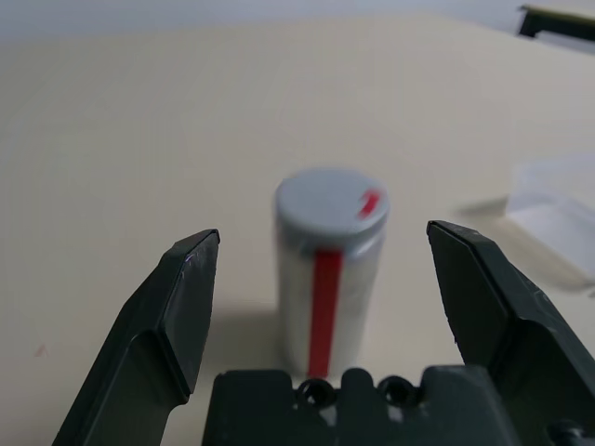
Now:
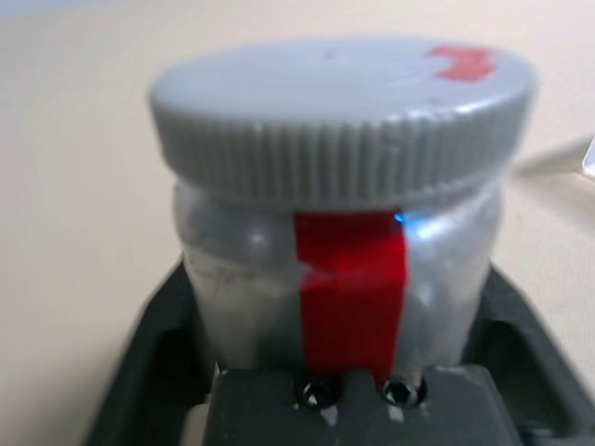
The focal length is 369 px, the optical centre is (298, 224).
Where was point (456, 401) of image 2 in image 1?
on the gripper
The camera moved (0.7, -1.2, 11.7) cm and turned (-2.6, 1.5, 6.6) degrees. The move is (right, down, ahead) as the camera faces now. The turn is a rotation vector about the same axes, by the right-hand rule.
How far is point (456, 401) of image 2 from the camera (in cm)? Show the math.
In image 1: it moves with the camera, so can't triangulate
Depth: about 5.8 cm
